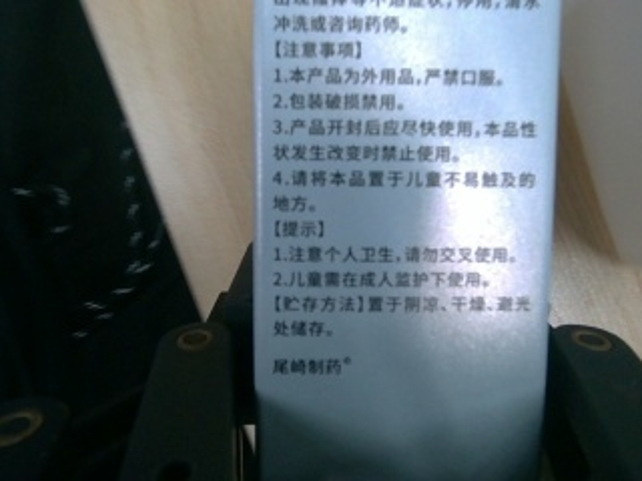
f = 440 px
Distance from camera: which is greater, the slim pale blue-grey box near x=404, y=201 or the spot at x=121, y=21?
A: the spot at x=121, y=21 B: the slim pale blue-grey box near x=404, y=201
=> A: the spot at x=121, y=21
Distance between the slim pale blue-grey box near x=404, y=201 and the spot at x=121, y=21 please
A: 394 millimetres B: 244 millimetres C: 636 millimetres D: 151 millimetres
=> D: 151 millimetres
Depth estimate for the spot at x=29, y=139, please.
A: 108 millimetres B: 365 millimetres C: 670 millimetres D: 199 millimetres
=> D: 199 millimetres
Distance, the spot at x=77, y=305 to the spot at x=29, y=139?
A: 659 millimetres B: 162 millimetres C: 327 millimetres D: 81 millimetres
=> D: 81 millimetres
which one closer to camera, the spot at x=81, y=231 or the spot at x=372, y=81?
A: the spot at x=372, y=81 B: the spot at x=81, y=231
=> A: the spot at x=372, y=81
